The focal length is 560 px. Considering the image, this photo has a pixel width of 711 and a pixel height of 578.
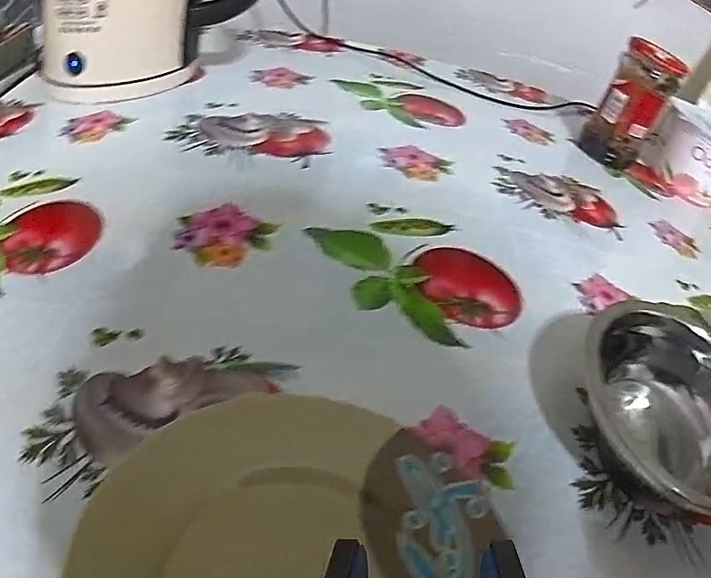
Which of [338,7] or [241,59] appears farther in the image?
[338,7]

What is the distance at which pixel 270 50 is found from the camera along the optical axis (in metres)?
0.550

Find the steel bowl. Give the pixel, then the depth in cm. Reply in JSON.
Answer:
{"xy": [685, 412], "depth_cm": 27.6}

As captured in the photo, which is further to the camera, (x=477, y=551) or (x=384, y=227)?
(x=384, y=227)

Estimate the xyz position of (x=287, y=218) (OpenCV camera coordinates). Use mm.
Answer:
(-41, -43, 330)

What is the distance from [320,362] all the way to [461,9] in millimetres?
602

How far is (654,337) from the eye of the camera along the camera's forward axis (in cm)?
27.5

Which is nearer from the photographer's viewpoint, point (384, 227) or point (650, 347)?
point (650, 347)

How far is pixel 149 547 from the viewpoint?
0.508 feet

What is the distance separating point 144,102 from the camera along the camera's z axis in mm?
419

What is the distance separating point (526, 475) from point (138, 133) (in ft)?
1.140

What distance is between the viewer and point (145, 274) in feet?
0.907

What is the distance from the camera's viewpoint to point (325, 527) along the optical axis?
0.568ft

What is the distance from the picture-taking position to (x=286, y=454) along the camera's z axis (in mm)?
185

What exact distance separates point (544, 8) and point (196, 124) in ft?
1.680

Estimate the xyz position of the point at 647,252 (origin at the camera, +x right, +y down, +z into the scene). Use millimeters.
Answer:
(233, -39, 407)

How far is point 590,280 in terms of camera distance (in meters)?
0.352

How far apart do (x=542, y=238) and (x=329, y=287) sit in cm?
16.9
